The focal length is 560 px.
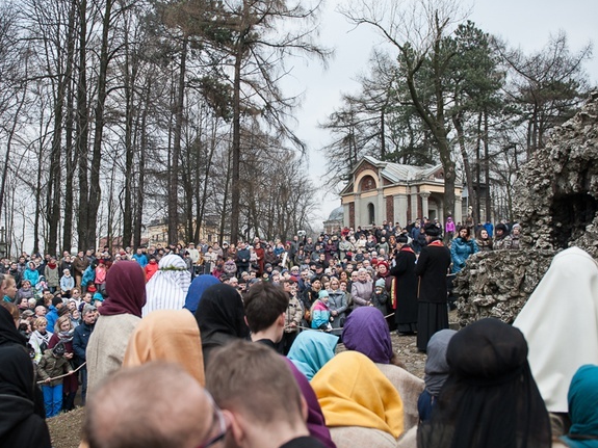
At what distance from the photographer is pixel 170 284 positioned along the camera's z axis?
586 centimetres

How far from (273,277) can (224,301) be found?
404 inches

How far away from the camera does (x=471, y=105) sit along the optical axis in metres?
36.1

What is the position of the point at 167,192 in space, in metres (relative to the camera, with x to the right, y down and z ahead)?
(-6.27, -1.49, 26.63)

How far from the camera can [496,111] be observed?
3741cm

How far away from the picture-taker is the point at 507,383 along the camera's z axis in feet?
7.39

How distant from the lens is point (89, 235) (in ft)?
64.0

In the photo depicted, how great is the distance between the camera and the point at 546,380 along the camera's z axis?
321cm

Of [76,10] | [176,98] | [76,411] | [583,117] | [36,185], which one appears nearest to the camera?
[583,117]

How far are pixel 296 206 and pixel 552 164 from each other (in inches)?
1808

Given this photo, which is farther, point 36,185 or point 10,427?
point 36,185

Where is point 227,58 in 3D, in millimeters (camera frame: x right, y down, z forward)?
(-2854, -6556, 22241)

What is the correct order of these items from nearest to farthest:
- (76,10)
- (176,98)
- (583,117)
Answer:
(583,117), (76,10), (176,98)

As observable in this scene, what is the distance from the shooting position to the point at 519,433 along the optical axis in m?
2.20

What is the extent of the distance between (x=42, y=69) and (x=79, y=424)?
16861mm

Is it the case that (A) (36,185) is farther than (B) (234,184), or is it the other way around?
(A) (36,185)

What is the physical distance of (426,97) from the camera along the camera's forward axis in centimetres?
3598

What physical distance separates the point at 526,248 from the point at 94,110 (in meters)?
15.7

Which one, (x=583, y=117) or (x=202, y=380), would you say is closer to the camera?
(x=202, y=380)

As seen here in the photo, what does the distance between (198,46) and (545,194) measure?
18.0 meters

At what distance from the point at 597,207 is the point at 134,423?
20.2ft

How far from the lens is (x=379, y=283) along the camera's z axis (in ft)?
40.9

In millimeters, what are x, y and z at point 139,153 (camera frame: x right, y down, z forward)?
(-6222, -2765, 21719)
